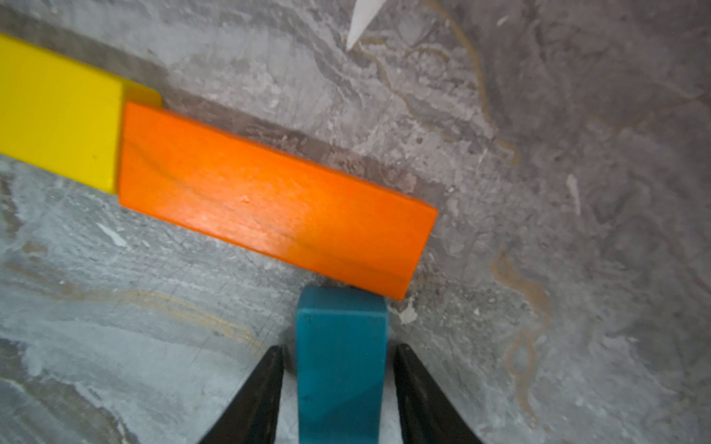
Q: In the picture from the camera on the wrist, what's the up/down difference between the yellow block at 63,100 and the gripper's direction line? (in cm)
A: 8 centimeters up
Q: In the picture from the camera on the wrist, what's the up/down difference between the teal leg block at 341,316 and the gripper's direction line? (in cm)
A: 3 centimeters up
Q: In the picture from the camera on the wrist, what's the up/down difference between the orange body block at 201,178 and the gripper's direction line? (in cm)
A: 7 centimeters up
Q: Lateral offset direction of the yellow block at 63,100 relative to the TCP: left or right?
A: Left
Q: I need to center on the orange body block at 201,178. Shift left or right?
A: Left
Q: How much reach is still needed along the approach axis to get level with the yellow block at 63,100? (in cm)
A: 1 centimeter
